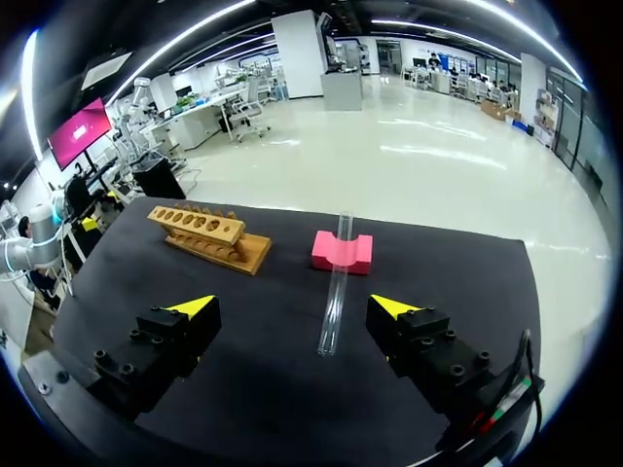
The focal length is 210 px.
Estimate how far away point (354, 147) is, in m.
2.241
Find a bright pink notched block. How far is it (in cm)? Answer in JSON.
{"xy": [357, 258], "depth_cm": 25.5}
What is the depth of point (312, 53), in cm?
345.0
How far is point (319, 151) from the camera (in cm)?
227.1
